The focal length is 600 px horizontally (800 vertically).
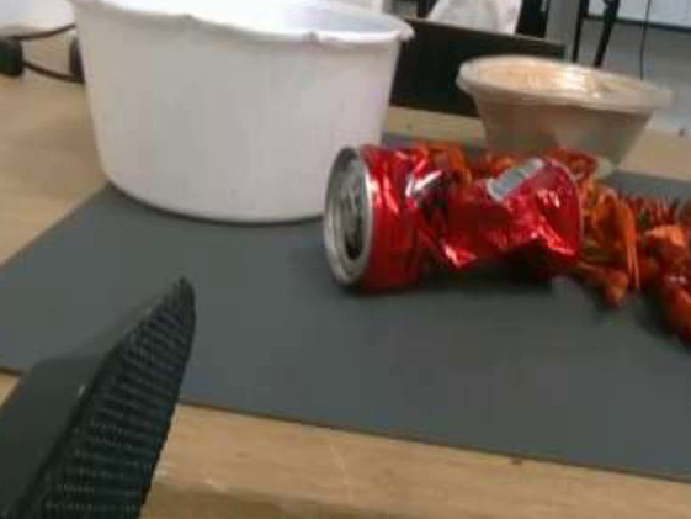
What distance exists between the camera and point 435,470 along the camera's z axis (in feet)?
0.656

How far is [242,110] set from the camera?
1.049 ft

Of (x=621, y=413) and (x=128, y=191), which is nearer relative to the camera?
(x=621, y=413)

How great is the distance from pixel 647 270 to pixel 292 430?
0.228 metres

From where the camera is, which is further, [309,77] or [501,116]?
[501,116]

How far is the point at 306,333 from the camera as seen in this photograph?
262 mm

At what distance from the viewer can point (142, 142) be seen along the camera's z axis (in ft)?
1.107

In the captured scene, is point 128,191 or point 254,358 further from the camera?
point 128,191

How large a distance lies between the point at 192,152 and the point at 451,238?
0.473 feet

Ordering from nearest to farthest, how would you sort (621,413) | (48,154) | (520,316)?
(621,413) → (520,316) → (48,154)

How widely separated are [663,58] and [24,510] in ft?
9.587

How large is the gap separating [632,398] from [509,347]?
53 mm

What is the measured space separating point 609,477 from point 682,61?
2.790m

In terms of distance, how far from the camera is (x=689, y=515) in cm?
19.1

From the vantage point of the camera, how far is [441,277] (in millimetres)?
317

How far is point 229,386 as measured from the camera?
0.226 metres

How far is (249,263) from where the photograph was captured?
0.311 meters

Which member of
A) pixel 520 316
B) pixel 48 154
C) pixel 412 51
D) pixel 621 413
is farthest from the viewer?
pixel 412 51

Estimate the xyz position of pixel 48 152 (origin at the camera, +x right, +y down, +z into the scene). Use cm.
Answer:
(-20.6, -5.7, 42.9)

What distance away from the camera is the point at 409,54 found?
67.2 cm

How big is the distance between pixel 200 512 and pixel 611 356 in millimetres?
185

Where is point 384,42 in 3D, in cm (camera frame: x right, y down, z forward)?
(2.4, -9.5, 34.6)

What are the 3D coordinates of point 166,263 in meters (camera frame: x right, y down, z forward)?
(-0.087, 0.001, 0.302)
